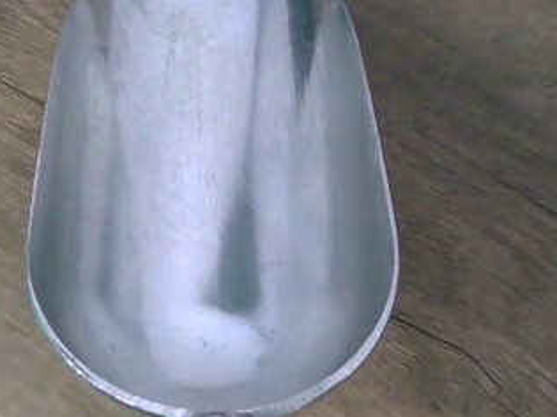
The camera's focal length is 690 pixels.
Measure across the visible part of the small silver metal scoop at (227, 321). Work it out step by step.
Real size ≈ 5.1 cm
Edge pixels: (41, 321), (386, 321)
Apparent size = 386 − 41 = 345 px
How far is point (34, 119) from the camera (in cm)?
17.6
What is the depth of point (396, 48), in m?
0.175
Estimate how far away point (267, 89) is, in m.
0.132
